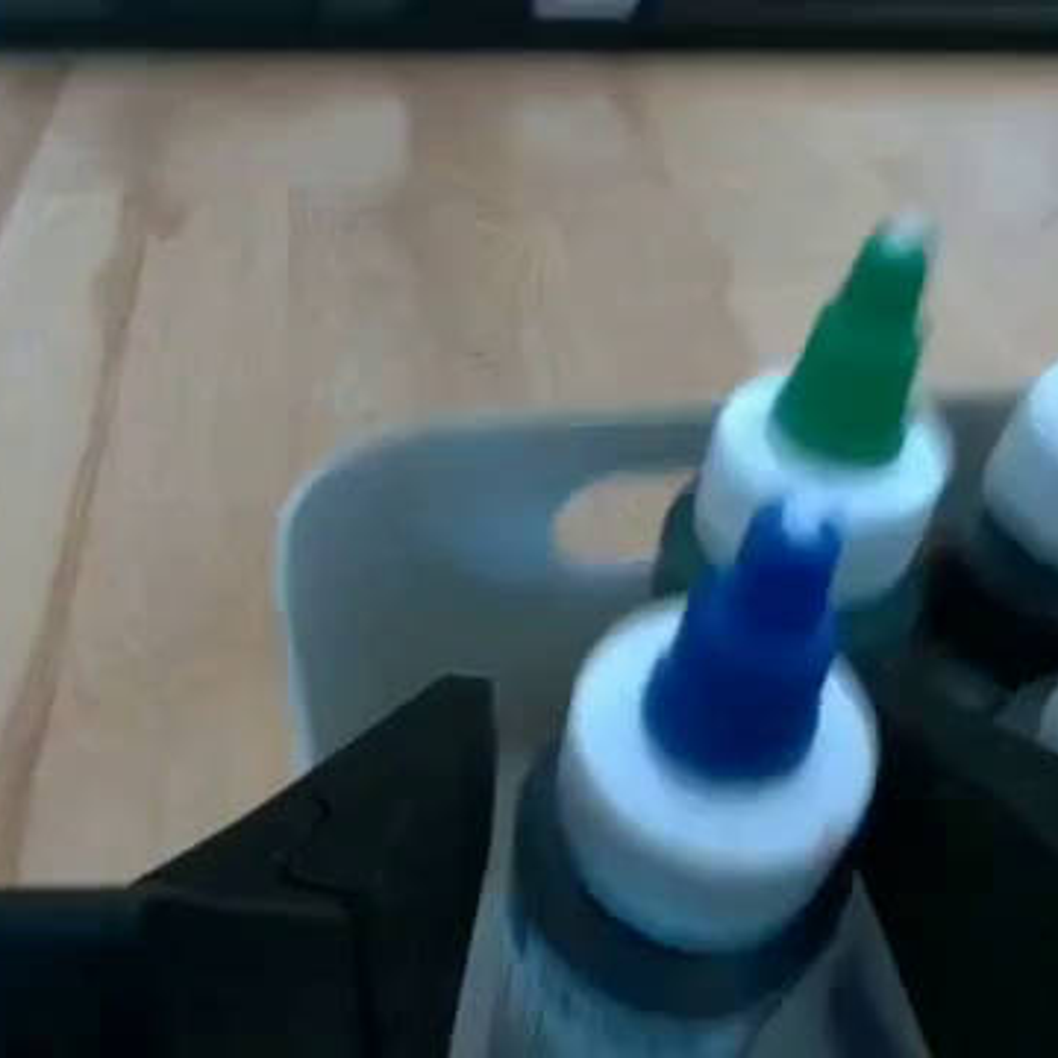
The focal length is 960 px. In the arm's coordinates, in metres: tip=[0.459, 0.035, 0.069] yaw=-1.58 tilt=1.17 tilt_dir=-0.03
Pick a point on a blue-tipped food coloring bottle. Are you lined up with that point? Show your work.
Blue-tipped food coloring bottle: pixel (724, 747)
Going straight down, the gripper lands at: (618, 972)
Offset right in the image ≈ 0.000 m
Offset up in the image ≈ -0.023 m, after correcting for the viewing angle (in raw pixels, the point is above the landing spot)
Image right, in the arm's axes = (cos(yaw), sin(yaw)) = (cos(-1.58), sin(-1.58)) = (-0.009, -1.000)
Image up, in the arm's axes = (-sin(yaw), cos(yaw)) = (1.000, -0.009)
Move = offset right * image right + offset up * image up = 0.000 * (-0.009, -1.000) + (-0.023) * (1.000, -0.009) = (-0.023, 0.000) m
Goal = tip + move = (0.459, 0.035) + (-0.023, 0.000) = (0.436, 0.035) m
Distance to move = sqrt((-0.023)^2 + 0.000^2) = 0.023 m
Lined up (within 0.02 m)? 0.023 >= 0.02, so no
